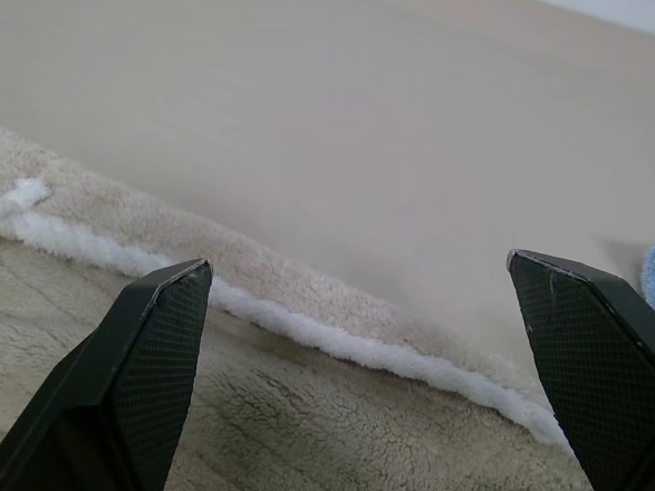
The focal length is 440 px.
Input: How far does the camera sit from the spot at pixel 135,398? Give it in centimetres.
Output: Close to 6.3 centimetres.
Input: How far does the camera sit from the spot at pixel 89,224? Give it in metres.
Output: 0.132 metres.
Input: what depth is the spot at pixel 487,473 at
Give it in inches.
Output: Approximately 4.0 inches.
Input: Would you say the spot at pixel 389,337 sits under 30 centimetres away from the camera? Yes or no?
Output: Yes
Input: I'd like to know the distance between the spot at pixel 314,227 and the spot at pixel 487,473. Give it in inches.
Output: It comes to 3.7 inches.
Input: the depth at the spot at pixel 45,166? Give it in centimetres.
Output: Depth: 14.3 centimetres.
